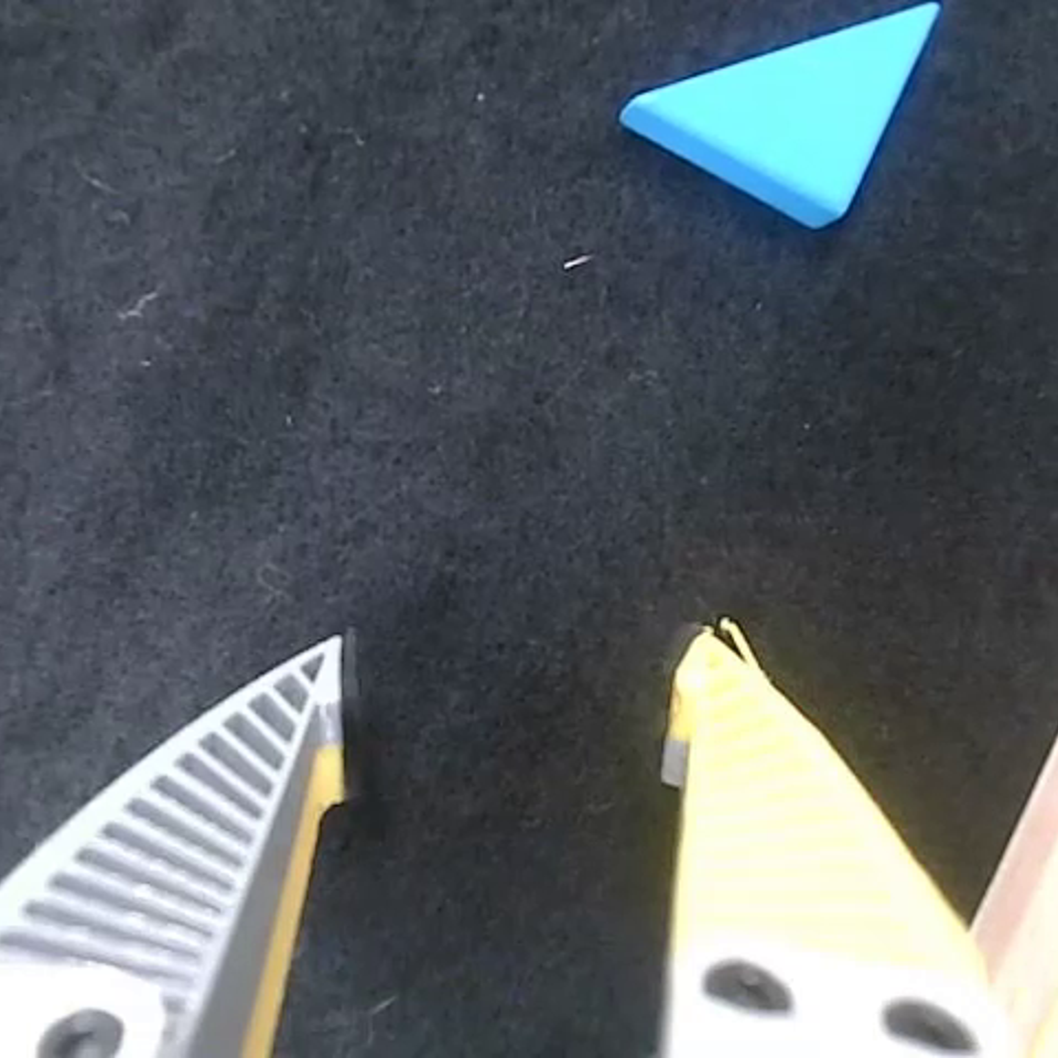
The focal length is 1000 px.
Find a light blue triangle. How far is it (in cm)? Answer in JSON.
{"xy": [785, 111], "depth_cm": 13.8}
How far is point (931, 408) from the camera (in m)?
0.146
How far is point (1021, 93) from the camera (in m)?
0.148
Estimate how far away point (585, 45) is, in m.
0.140
